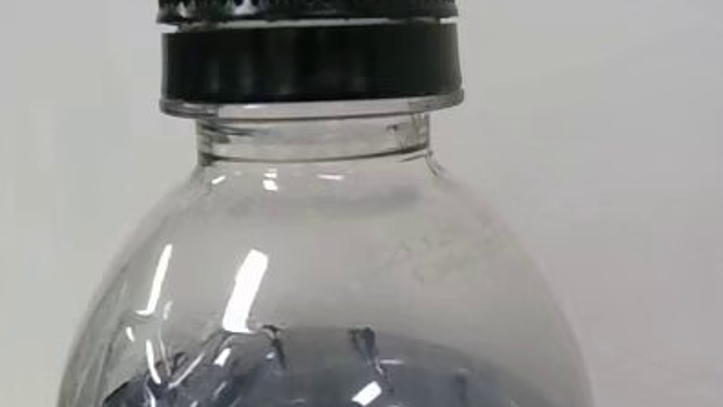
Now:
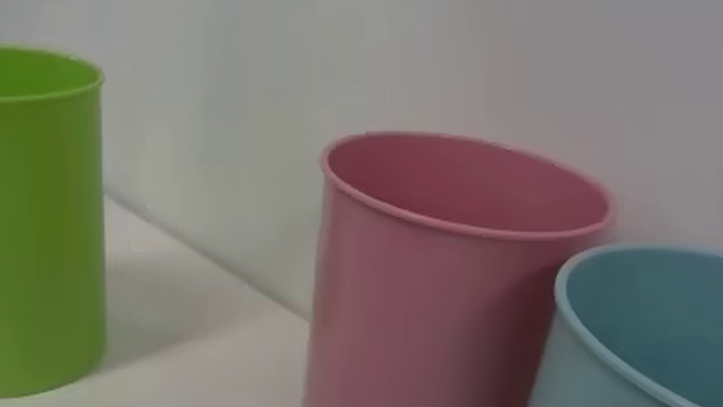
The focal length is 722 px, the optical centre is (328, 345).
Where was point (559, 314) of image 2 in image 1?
out of view
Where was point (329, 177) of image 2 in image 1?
out of view
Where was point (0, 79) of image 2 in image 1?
out of view
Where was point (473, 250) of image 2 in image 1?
out of view
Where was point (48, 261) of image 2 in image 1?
out of view
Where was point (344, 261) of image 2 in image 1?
out of view
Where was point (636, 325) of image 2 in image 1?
out of view
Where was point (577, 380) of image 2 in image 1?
out of view
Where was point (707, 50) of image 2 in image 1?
out of view
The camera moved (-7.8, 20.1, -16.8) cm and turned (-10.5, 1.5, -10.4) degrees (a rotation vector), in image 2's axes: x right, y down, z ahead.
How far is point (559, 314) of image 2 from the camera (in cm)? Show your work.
Same point in image 1: out of view, so can't triangulate
Estimated depth ~ 27.5 cm
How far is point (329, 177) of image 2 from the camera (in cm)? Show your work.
Same point in image 1: out of view, so can't triangulate
Estimated depth ~ 37.2 cm
